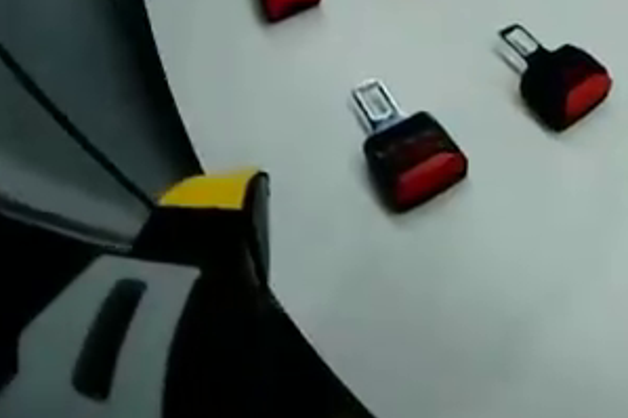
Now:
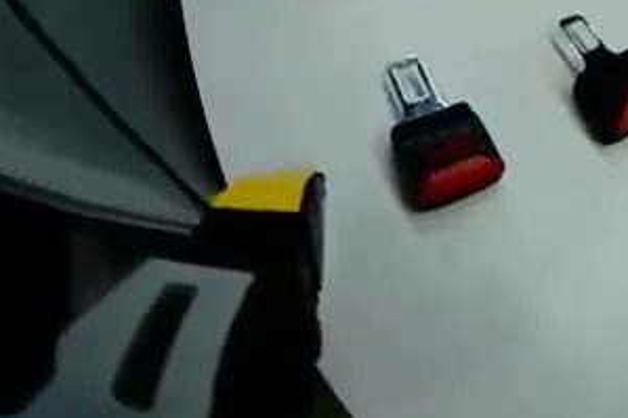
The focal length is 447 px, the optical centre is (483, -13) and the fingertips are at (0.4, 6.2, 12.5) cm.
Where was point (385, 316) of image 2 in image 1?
[382, 310]
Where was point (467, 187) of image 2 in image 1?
[437, 185]
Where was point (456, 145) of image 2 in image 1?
[422, 149]
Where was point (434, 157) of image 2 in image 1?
[403, 162]
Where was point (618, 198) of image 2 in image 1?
[573, 178]
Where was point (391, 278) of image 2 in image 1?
[382, 275]
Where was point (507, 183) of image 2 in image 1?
[472, 177]
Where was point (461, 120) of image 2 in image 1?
[423, 127]
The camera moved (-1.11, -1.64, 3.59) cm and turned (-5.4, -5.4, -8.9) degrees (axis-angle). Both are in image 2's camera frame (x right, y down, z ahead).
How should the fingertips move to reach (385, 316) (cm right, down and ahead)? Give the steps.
Same point in image 1: (382, 310)
Lens distortion: too large to triangulate
Depth by eye ≈ 17.1 cm
Right of the camera ≈ -4.8 cm
Down from the camera ≈ 16.1 cm
Offset = (right, down, depth) - fingertips = (-4.8, 16.1, 17.1) - (0.4, 6.2, 12.5) = (-5.2, 9.9, 4.6) cm
Between the fingers? no
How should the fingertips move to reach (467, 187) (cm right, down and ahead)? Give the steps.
Same point in image 1: (437, 185)
Lens distortion: noticeable, but triangulation still works here
Without the rotation = (437, 185) rotated by (5.4, 5.4, 8.9) degrees = (454, 129)
Disparity in y = 129 - 187 = -58 px
Pixels from centre = 129 - (-13) = 142 px
Depth = (focal length × move down - pixels from centre × move ahead) / disparity = (447 × (-1.64) - 142 × 3.59) / (-58) = (-733.08 - 509.78) / (-58) = -1242.86 / (-58) = 21.4 cm
Right of the camera ≈ -0.8 cm
Down from the camera ≈ 10.4 cm
Offset = (right, down, depth) - fingertips = (-0.8, 10.4, 21.4) - (0.4, 6.2, 12.5) = (-1.2, 4.2, 8.9) cm
Between the fingers? no
